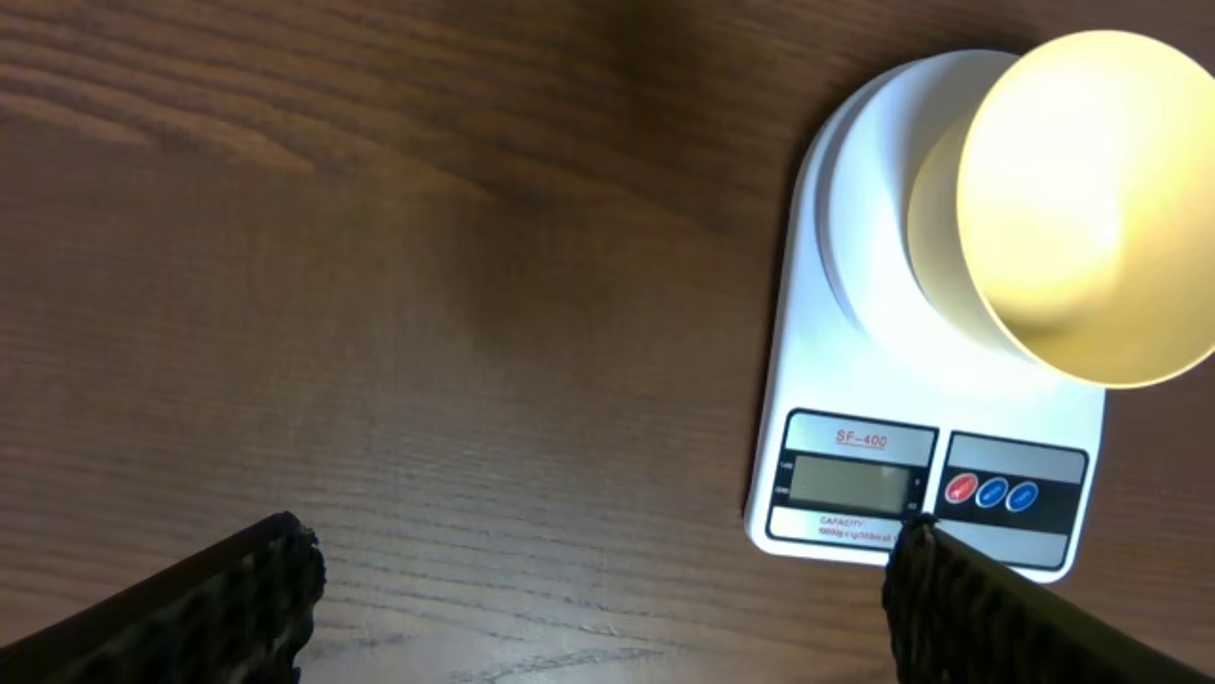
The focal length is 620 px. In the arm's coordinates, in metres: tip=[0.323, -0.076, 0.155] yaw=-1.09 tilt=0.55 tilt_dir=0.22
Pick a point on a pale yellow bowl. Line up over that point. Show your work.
Pale yellow bowl: pixel (1060, 219)
Going straight down, the gripper lands at: (548, 451)
Error right in the image ≈ 0.203 m
Error up in the image ≈ 0.096 m
Image right, in the arm's axes = (cos(yaw), sin(yaw)) = (cos(-1.09), sin(-1.09)) = (0.462, -0.887)
Image up, in the arm's axes = (-sin(yaw), cos(yaw)) = (0.887, 0.462)
Move = error right × image right + error up × image up = 0.203 × (0.462, -0.887) + 0.096 × (0.887, 0.462) = (0.179, -0.136) m
Target = tip + move = (0.323, -0.076) + (0.179, -0.136) = (0.502, -0.212) m
Distance to move = √(0.179² + (-0.136)²) = 0.225 m
Lined up before moving (within 0.02 m)? 0.225 ≥ 0.02, so no
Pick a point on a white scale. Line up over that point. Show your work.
White scale: pixel (904, 409)
Going straight down, the gripper lands at: (548, 451)
Error right in the image ≈ 0.145 m
Error up in the image ≈ 0.019 m
Image right, in the arm's axes = (cos(yaw), sin(yaw)) = (cos(-1.09), sin(-1.09)) = (0.462, -0.887)
Image up, in the arm's axes = (-sin(yaw), cos(yaw)) = (0.887, 0.462)
Move = error right × image right + error up × image up = 0.145 × (0.462, -0.887) + 0.019 × (0.887, 0.462) = (0.084, -0.120) m
Target = tip + move = (0.323, -0.076) + (0.084, -0.120) = (0.407, -0.196) m
Distance to move = √(0.084² + (-0.120)²) = 0.146 m
Lined up before moving (within 0.02 m)? 0.146 ≥ 0.02, so no
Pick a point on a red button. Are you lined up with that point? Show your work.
Red button: pixel (959, 491)
Going straight down, the gripper lands at: (548, 451)
Error right in the image ≈ 0.174 m
Error up in the image ≈ -0.016 m
Image right, in the arm's axes = (cos(yaw), sin(yaw)) = (cos(-1.09), sin(-1.09)) = (0.462, -0.887)
Image up, in the arm's axes = (-sin(yaw), cos(yaw)) = (0.887, 0.462)
Move = error right × image right + error up × image up = 0.174 × (0.462, -0.887) + (-0.016) × (0.887, 0.462) = (0.066, -0.162) m
Target = tip + move = (0.323, -0.076) + (0.066, -0.162) = (0.389, -0.238) m
Distance to move = √(0.066² + (-0.162)²) = 0.175 m
Lined up (within 0.02 m)? 0.175 ≥ 0.02, so no
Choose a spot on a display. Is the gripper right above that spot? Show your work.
Display: pixel (845, 483)
Going straight down, the gripper lands at: (548, 451)
Error right in the image ≈ 0.121 m
Error up in the image ≈ -0.012 m
Image right, in the arm's axes = (cos(yaw), sin(yaw)) = (cos(-1.09), sin(-1.09)) = (0.462, -0.887)
Image up, in the arm's axes = (-sin(yaw), cos(yaw)) = (0.887, 0.462)
Move = error right × image right + error up × image up = 0.121 × (0.462, -0.887) + (-0.012) × (0.887, 0.462) = (0.045, -0.113) m
Target = tip + move = (0.323, -0.076) + (0.045, -0.113) = (0.368, -0.189) m
Distance to move = √(0.045² + (-0.113)²) = 0.122 m
Lined up (within 0.02 m)? 0.122 ≥ 0.02, so no
